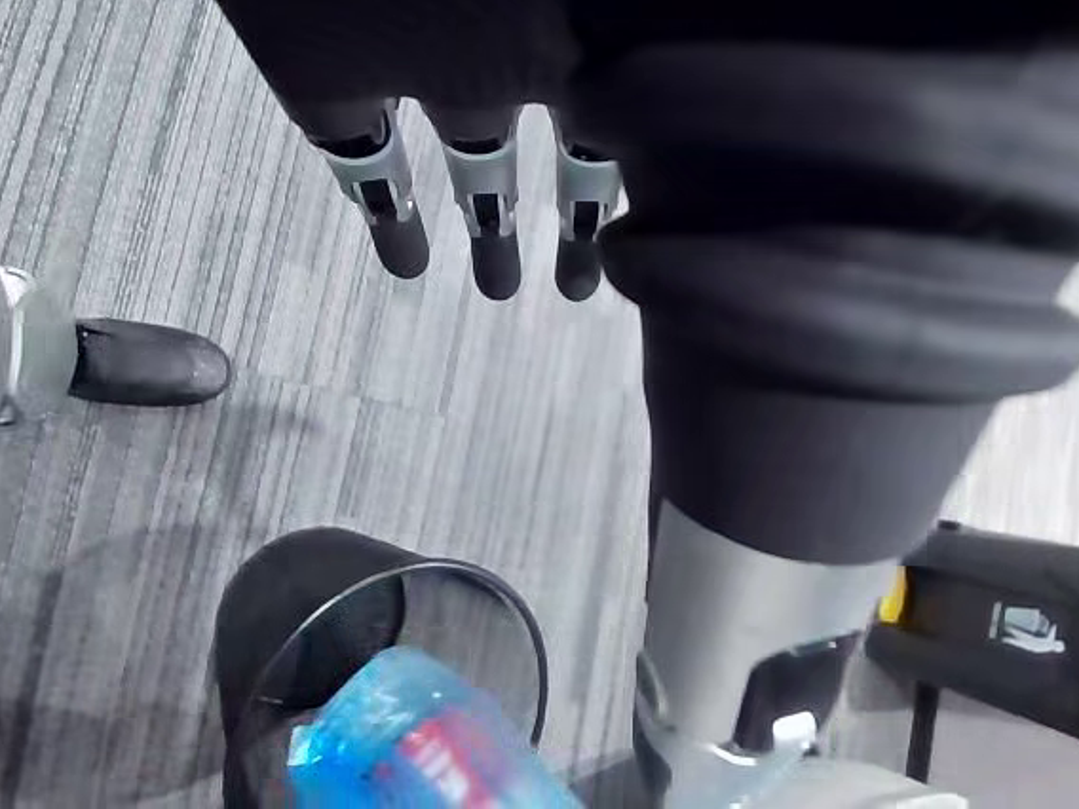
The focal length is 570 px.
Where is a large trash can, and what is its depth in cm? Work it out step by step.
Position in the image: (1041, 629)
Opposite edges: (1001, 708), (1064, 545)
Apparent size = √((1064 - 1001)² + (708 - 545)²) = 175 px
Real size ≈ 33.9 cm
Depth = focal length · real size / apparent size = 570 · 33.9 / 175 = 110.4 cm
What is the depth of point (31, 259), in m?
0.44
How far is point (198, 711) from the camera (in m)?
0.52
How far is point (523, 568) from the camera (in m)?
0.69
